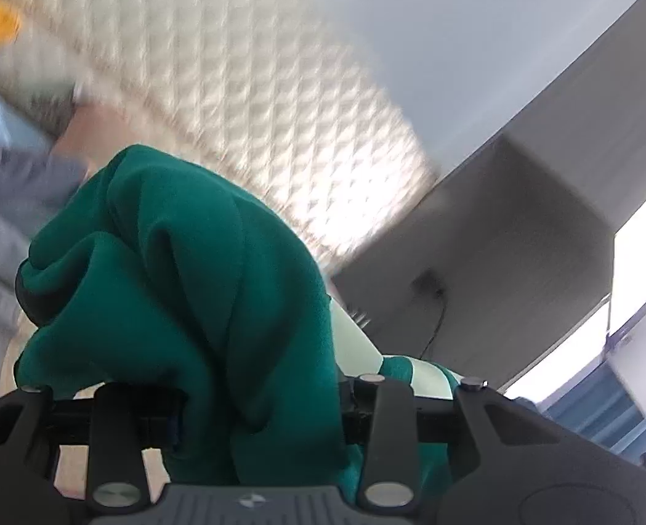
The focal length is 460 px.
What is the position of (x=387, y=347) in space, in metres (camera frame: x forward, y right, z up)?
(1.485, 0.213, -0.277)

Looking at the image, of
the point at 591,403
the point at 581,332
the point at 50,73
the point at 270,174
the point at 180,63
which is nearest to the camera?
the point at 50,73

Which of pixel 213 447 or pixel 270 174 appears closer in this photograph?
pixel 213 447

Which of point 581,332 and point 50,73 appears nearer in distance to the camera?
point 50,73

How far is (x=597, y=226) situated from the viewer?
1.020 m

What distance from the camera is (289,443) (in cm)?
9.7

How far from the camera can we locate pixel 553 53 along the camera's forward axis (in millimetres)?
1156

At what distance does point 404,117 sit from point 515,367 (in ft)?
2.538

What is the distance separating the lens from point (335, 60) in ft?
2.718

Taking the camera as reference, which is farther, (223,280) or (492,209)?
(492,209)

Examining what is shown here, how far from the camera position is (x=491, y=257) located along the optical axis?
4.703ft

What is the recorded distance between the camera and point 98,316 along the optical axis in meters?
0.087

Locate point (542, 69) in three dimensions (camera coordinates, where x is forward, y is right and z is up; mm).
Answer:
(1172, 671, 555)

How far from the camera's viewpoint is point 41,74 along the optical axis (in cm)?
60.5

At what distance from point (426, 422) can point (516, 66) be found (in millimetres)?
1308

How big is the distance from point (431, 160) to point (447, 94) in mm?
196

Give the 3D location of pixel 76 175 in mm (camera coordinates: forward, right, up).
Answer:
(471, -282, 101)

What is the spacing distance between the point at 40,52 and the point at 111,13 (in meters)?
0.132

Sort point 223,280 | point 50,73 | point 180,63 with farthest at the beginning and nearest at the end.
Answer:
point 180,63 → point 50,73 → point 223,280

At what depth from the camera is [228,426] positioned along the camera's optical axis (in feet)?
0.338

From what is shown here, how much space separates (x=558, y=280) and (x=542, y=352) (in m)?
0.226

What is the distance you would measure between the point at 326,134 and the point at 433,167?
337 mm

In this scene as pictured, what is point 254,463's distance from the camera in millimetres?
99
